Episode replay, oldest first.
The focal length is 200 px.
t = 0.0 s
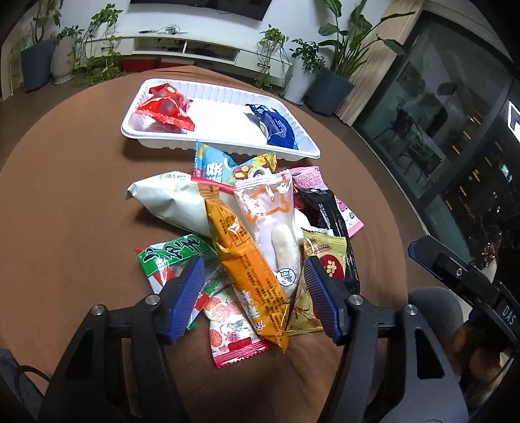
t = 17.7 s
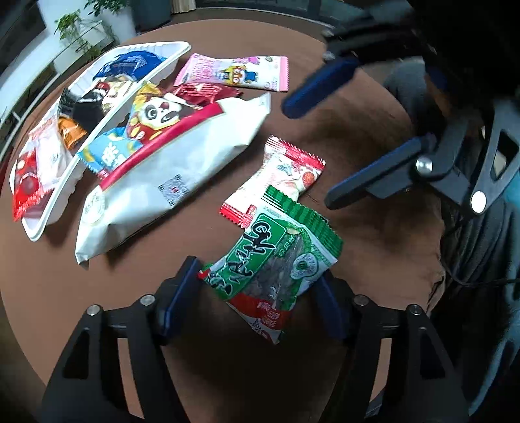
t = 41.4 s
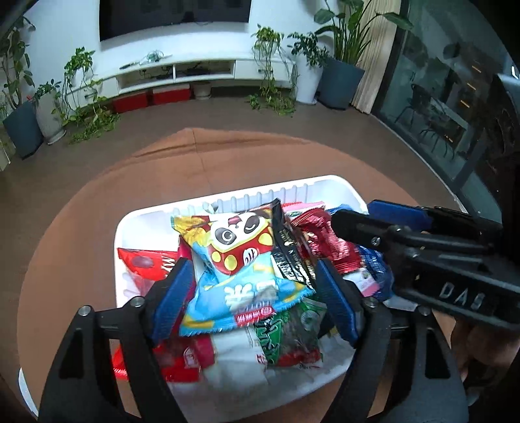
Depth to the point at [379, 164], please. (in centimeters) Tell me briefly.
Depth: 134.8 cm.
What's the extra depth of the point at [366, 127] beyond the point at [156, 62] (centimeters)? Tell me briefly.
68.2 cm, approximately.
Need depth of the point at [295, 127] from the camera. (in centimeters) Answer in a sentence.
I'd estimate 146.2 cm.
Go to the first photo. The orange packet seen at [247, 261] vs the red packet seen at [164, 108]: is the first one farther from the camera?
No
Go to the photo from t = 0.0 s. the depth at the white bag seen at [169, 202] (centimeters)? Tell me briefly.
14.9 cm, roughly.
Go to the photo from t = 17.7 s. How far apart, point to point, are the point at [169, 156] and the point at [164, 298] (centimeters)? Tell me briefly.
8.0 cm or so.
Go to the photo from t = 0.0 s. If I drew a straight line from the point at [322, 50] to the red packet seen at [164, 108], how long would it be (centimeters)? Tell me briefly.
266.5 cm or so.
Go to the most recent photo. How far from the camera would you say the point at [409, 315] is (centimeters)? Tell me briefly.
Roughly 6.5 cm.
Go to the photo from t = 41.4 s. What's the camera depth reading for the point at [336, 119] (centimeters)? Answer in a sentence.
It's roughly 176.8 cm from the lens.
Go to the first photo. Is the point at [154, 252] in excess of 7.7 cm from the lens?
Yes
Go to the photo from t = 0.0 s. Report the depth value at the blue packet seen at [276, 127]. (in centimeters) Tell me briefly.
Depth: 31.0 cm.
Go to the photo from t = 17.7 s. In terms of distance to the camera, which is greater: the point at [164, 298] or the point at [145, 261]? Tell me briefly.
The point at [145, 261], by depth.
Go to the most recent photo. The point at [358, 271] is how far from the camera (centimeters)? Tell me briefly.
About 15.0 cm.
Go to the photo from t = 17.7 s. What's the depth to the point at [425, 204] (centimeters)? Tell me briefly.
12.7 cm, roughly.
